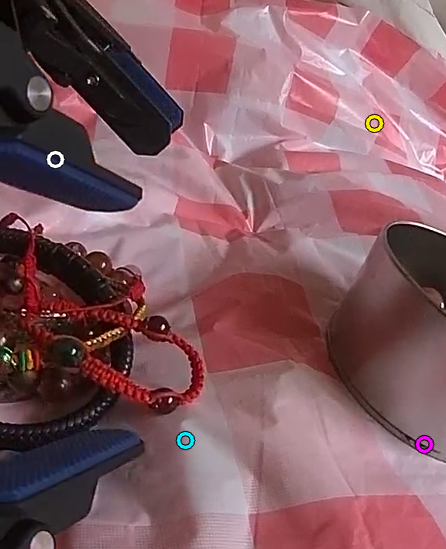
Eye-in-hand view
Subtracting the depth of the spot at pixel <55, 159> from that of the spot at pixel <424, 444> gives 5.5 cm.
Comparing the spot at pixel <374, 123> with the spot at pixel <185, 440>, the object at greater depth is the spot at pixel <374, 123>.
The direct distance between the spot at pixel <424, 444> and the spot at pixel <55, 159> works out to 14.6 cm.
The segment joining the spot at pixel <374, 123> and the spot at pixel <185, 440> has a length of 41.7 cm.
